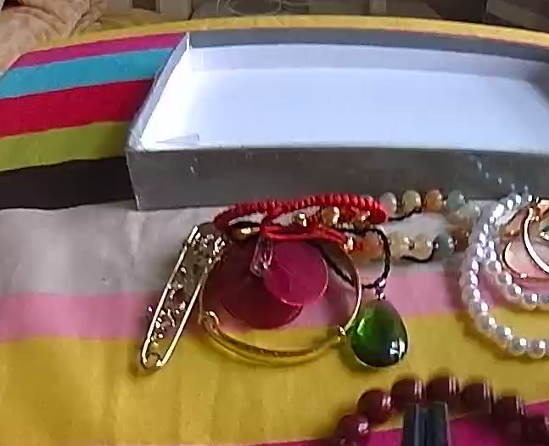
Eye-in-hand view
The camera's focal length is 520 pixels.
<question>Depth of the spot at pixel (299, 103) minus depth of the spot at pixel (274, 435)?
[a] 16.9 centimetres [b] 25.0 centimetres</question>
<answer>a</answer>
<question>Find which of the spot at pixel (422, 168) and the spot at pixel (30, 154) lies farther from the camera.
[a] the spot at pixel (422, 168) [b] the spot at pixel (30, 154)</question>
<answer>b</answer>
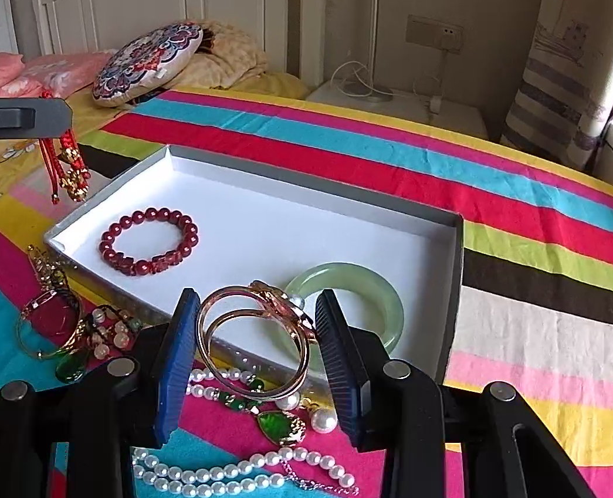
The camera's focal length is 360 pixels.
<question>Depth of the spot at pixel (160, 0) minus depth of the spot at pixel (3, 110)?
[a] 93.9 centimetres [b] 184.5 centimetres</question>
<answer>a</answer>
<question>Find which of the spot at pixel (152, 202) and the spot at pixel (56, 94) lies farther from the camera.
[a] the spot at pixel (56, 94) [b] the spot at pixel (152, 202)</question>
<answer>a</answer>
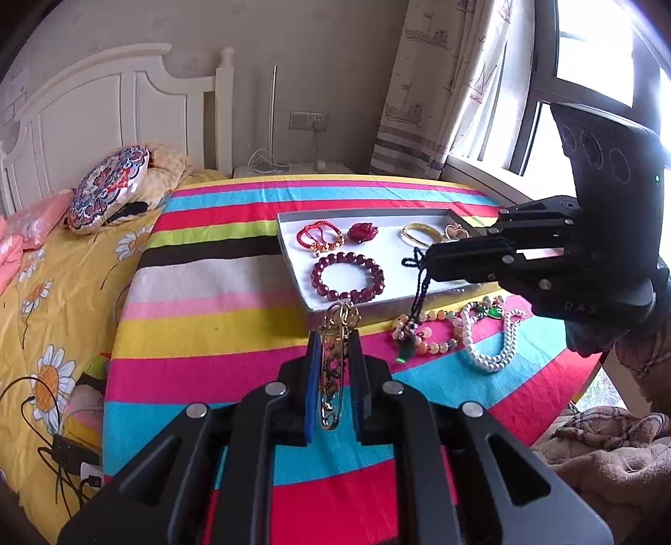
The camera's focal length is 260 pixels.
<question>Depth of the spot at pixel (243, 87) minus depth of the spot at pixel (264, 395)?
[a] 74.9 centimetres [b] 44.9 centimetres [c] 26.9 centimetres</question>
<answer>a</answer>
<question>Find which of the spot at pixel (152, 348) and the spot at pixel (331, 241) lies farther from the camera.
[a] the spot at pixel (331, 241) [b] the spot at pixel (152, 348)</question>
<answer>a</answer>
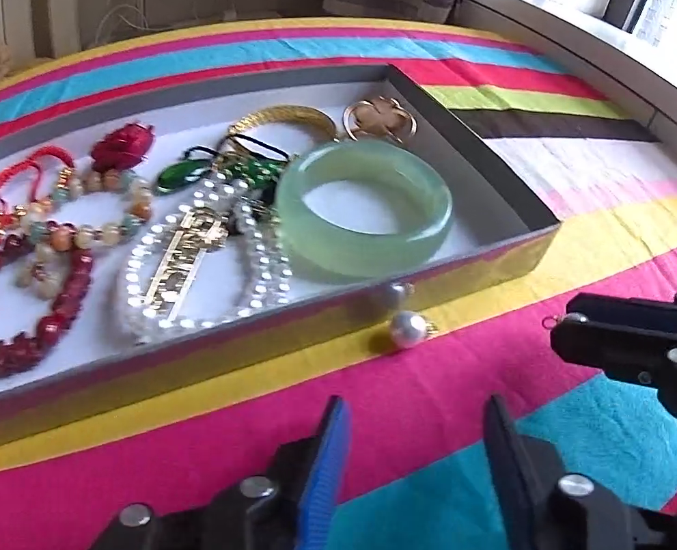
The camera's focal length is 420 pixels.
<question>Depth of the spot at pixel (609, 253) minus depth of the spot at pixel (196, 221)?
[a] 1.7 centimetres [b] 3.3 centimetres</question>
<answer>b</answer>
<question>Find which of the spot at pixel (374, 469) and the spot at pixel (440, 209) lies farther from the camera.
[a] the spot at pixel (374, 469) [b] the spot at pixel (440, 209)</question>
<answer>b</answer>
